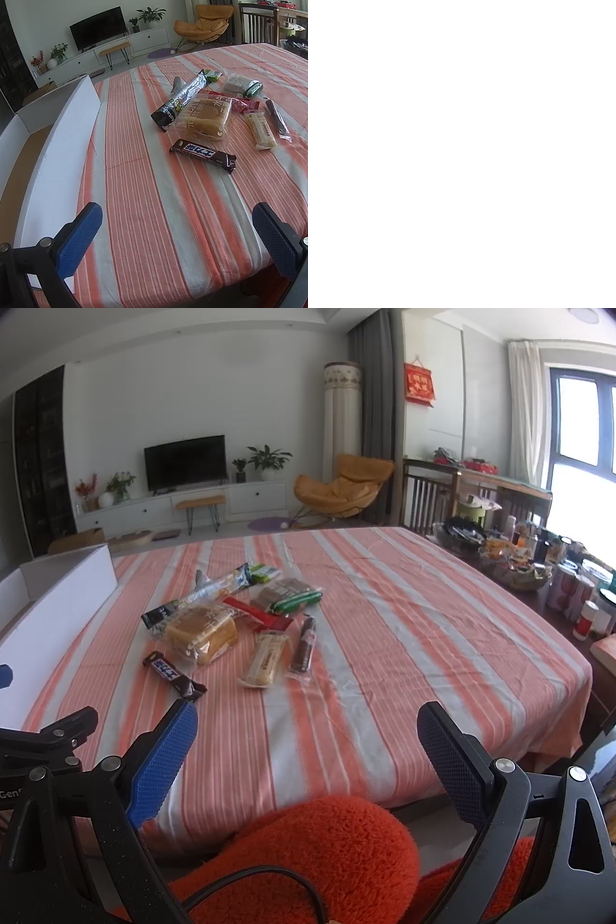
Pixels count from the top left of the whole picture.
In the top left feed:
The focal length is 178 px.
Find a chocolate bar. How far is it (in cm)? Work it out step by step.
Pixel: (203, 154)
Opposite edges: (174, 143), (236, 166)
Size in pixels = sqrt((236 - 174)**2 + (166 - 143)**2) = 66 px
True size ~ 10.2 cm
Distance from the camera = focal length * true size / size in pixels = 178 * 10.2 / 66 = 27.5 cm
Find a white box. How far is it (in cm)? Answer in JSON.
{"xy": [64, 138], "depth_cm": 25.2}
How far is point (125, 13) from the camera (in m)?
2.09
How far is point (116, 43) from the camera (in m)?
2.27
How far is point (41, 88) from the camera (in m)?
2.08
